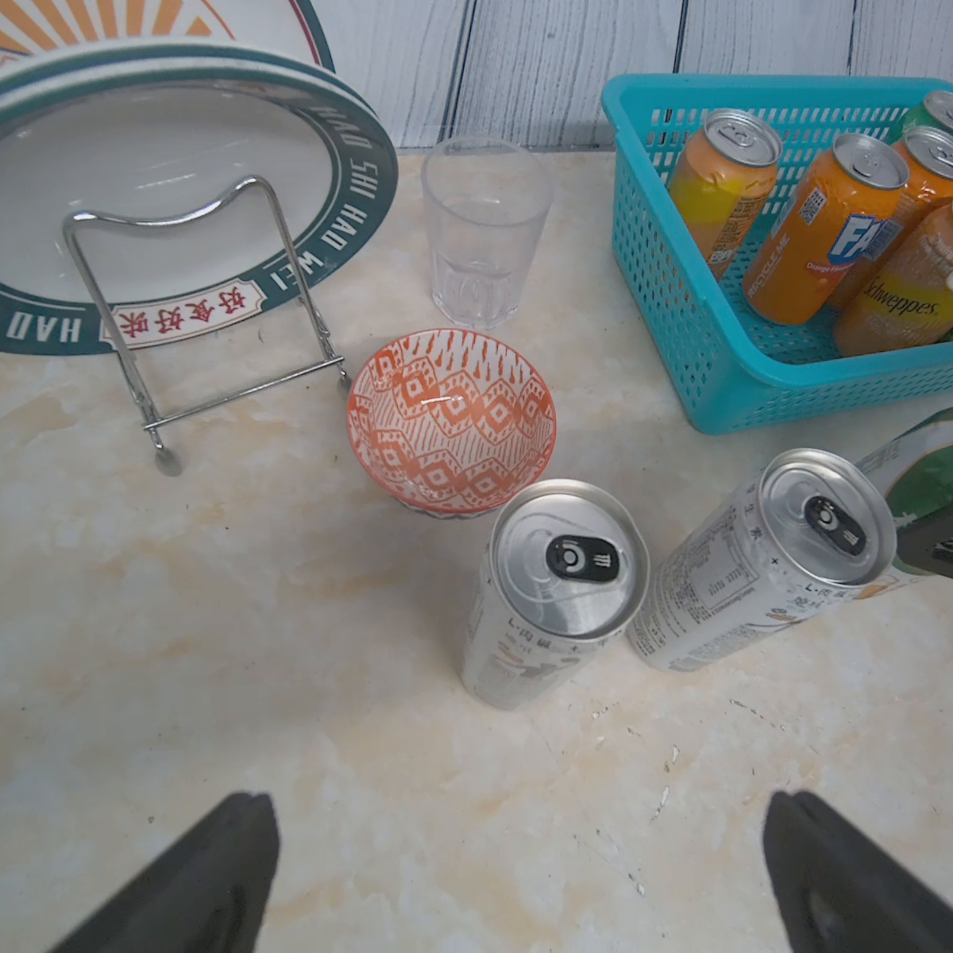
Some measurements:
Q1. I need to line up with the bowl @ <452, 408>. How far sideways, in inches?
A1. Around 1.3 inches left.

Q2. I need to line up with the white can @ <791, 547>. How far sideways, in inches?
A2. Around 4.0 inches right.

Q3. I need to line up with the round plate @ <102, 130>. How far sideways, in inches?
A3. Around 5.4 inches left.

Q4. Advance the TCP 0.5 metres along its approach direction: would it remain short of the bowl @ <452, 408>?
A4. no

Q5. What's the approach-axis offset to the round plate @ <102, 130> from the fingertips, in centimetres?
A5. Around 15.3 centimetres to go.

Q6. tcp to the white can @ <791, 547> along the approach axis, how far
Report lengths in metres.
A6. Approximately 0.100 metres.

